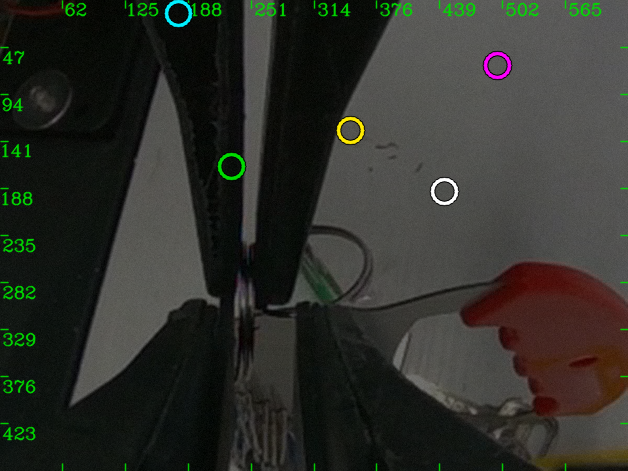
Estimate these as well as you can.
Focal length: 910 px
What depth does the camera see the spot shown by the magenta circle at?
35.2 centimetres

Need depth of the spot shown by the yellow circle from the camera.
36.0 centimetres

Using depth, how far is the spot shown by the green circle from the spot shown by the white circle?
21.9 centimetres

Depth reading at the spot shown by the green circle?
12.8 centimetres

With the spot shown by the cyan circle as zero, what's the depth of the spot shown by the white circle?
22.8 centimetres

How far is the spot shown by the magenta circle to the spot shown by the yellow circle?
6.2 centimetres

